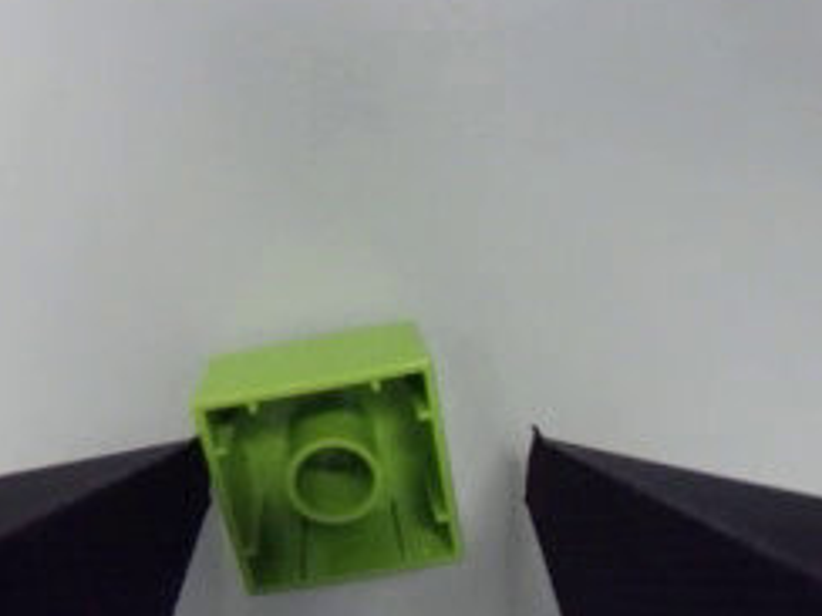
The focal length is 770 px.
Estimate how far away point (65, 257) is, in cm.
11.4
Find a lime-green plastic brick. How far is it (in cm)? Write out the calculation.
Pixel: (318, 408)
Edges: (212, 480), (441, 438)
Apparent size = √((441 - 212)² + (480 - 438)²) = 233 px
Physical size ≈ 3.1 cm
Depth = focal length × physical size / apparent size = 770 × 3.1 / 233 = 10.2 cm
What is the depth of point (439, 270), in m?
0.117
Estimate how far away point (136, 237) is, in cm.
11.4
